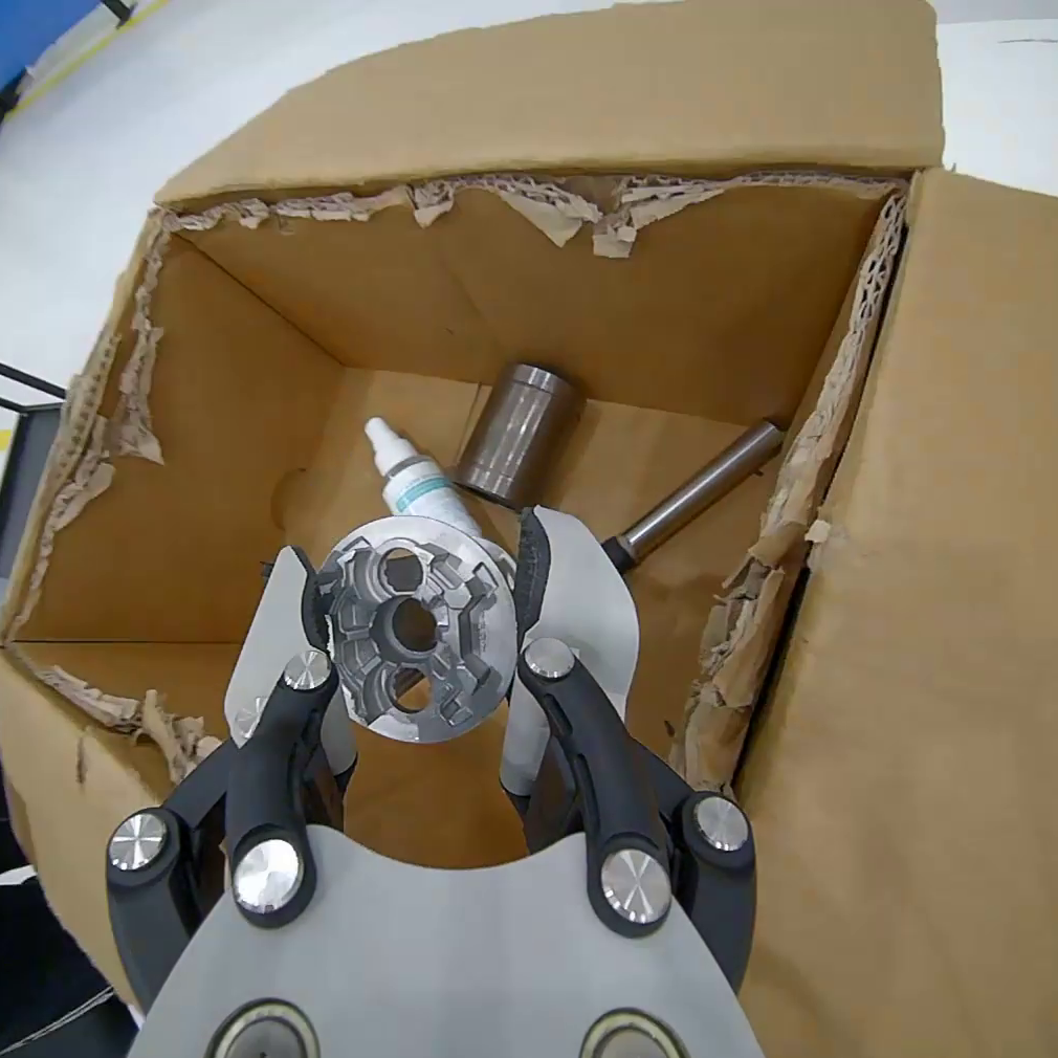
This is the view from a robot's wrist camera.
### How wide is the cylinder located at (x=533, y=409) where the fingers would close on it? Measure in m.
0.046

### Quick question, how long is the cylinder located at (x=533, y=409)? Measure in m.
0.074

